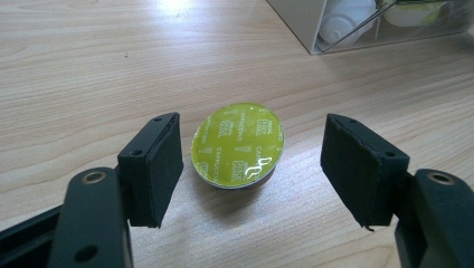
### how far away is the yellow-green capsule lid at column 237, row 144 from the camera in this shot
Approx. 12.4 centimeters.

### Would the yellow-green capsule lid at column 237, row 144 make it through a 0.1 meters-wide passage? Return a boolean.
True

